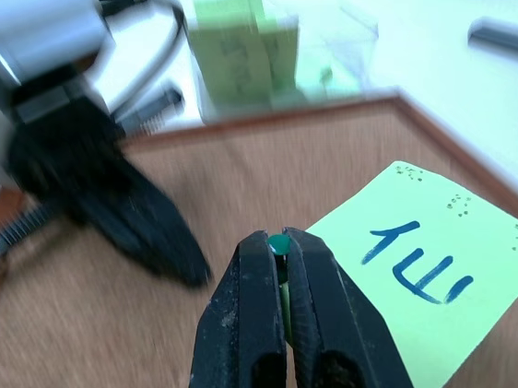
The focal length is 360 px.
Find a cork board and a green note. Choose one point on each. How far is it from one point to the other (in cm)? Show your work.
Cork board: pixel (89, 337), depth: about 15.2 cm
Green note: pixel (441, 261), depth: about 12.3 cm
Gap in the image plane: about 13.8 cm
Depth gap = 15.2 - 12.3 = 2.9 cm
Total distance = sqrt(gap in the image plane^2 + depth gap^2) = sqrt(13.8^2 + 2.9^2) = 14.1 cm
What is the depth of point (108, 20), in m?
0.147
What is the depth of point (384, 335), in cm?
6.3
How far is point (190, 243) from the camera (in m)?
0.164
